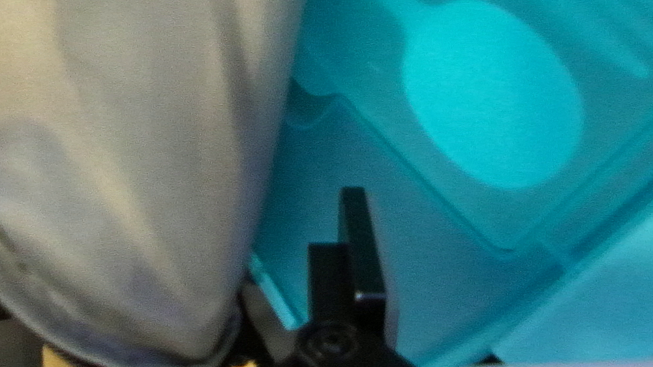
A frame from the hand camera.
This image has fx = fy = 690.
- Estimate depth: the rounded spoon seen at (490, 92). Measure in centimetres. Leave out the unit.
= 16.7
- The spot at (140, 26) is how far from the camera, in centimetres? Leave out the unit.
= 16.6
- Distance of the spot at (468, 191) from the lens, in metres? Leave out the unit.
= 0.171
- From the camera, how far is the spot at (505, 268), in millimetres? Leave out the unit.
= 165
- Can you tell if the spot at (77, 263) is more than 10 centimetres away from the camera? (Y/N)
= Y
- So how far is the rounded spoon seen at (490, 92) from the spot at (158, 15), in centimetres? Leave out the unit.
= 8.3
